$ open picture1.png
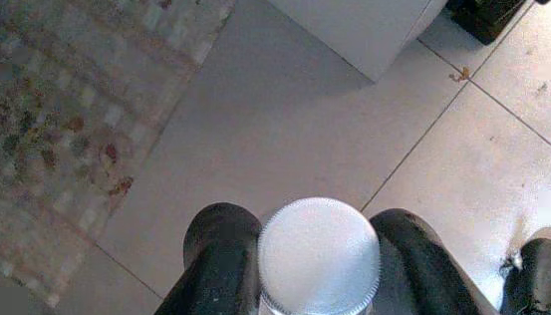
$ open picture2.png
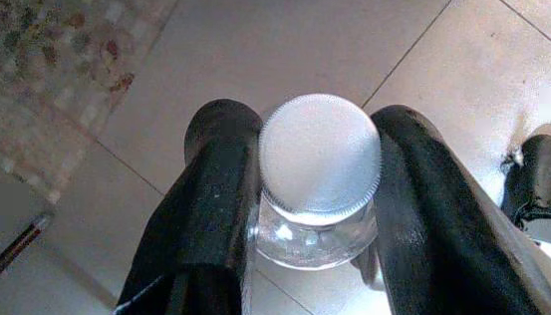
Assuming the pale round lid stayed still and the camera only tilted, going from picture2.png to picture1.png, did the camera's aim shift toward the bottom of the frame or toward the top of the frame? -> Toward the top of the frame.
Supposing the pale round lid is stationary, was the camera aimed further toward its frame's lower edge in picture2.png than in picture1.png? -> Yes.
